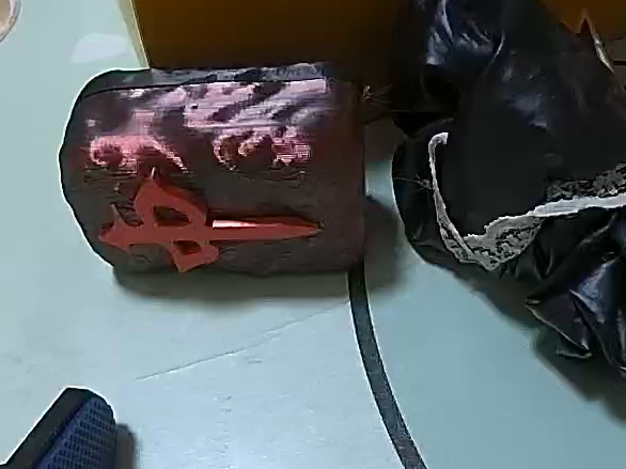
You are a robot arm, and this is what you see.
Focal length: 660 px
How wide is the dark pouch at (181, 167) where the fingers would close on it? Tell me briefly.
The width across the dark pouch at (181, 167) works out to 3.8 cm.

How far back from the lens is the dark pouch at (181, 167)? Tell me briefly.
The depth of the dark pouch at (181, 167) is 10.9 cm.

